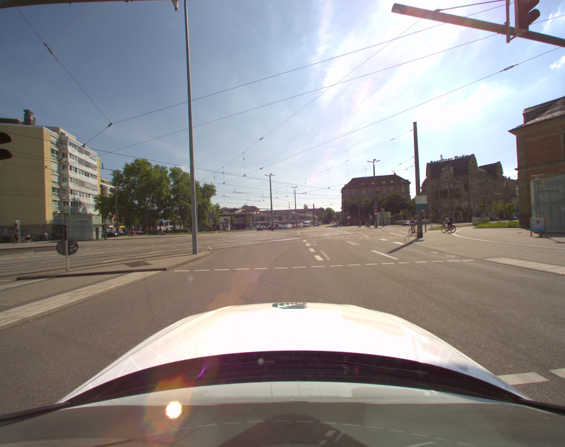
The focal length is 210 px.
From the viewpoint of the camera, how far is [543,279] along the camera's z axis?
5.53 meters

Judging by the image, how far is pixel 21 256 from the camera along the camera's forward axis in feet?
47.4

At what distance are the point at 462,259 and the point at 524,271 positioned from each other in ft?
7.24

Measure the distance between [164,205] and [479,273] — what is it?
62.9m

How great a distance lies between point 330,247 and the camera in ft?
46.5

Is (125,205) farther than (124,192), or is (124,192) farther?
(125,205)

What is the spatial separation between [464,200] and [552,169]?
6912cm

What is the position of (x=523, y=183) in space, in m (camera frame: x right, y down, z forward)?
(26.05, -4.25, 23.21)

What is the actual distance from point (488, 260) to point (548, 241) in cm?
741

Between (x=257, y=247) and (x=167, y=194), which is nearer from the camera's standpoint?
(x=257, y=247)

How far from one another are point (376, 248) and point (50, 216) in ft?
205

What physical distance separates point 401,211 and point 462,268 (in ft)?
253

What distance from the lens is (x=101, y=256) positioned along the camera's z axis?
12686 millimetres

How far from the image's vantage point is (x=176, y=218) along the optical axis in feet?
201

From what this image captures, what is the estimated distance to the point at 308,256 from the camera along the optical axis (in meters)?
10.2

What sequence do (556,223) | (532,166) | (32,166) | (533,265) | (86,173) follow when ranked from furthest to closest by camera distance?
(86,173) → (32,166) → (532,166) → (556,223) → (533,265)

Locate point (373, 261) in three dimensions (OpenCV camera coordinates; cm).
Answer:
(355, 158, 858)

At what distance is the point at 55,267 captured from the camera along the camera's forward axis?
366 inches

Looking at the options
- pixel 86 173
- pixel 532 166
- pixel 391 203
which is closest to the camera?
pixel 532 166

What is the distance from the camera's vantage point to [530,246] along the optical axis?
10.5 meters

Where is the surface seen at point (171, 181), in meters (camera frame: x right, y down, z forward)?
(-36.03, -12.72, 66.21)

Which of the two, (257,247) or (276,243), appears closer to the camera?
(257,247)

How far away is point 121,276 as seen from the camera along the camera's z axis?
6.77 meters
